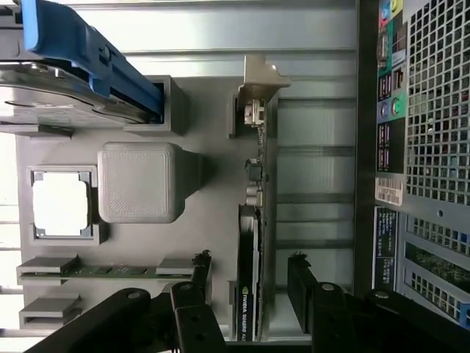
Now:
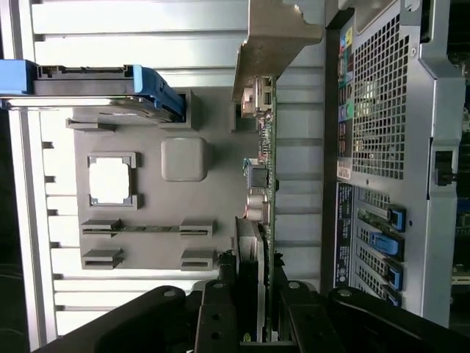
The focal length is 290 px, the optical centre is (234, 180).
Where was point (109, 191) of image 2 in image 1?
[60, 219]
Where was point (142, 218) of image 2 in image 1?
[108, 255]
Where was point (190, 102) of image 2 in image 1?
[169, 95]
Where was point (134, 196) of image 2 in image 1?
[96, 226]
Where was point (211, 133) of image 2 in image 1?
[202, 139]
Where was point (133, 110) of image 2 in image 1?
[60, 97]
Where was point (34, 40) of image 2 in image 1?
out of view
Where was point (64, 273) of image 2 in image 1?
[3, 328]
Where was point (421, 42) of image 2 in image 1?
out of view
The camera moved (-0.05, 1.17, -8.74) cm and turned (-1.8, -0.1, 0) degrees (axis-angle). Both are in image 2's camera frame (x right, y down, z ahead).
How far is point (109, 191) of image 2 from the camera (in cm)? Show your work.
Match in image 1: (60, 219)
Lens distortion: small
Without the rotation = (60, 219) rotated by (1.8, 0.1, 0) degrees = (61, 210)
Disparity in x = 61 − 109 = -48 px
Pixels from centre = 61 − 234 = -173 px
Depth = (focal length × move right − pixels from centre × move ahead) ÷ disparity = (290 × (-0.05) − (-173) × (-8.74)) ÷ (-48) = (-14.5 − 1512.02) ÷ (-48) = -1526.52 ÷ (-48) = 31.8 cm
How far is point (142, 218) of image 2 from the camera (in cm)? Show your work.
Match in image 1: (108, 255)
Lens distortion: small
Without the rotation = (108, 255) rotated by (1.8, 0.1, 0) degrees = (110, 245)
Disparity in x = 110 − 142 = -32 px
Pixels from centre = 110 − 234 = -124 px
Depth = (focal length × move right − pixels from centre × move ahead) ÷ disparity = (290 × (-0.05) − (-124) × (-8.74)) ÷ (-32) = (-14.5 − 1083.76) ÷ (-32) = -1098.26 ÷ (-32) = 34.3 cm
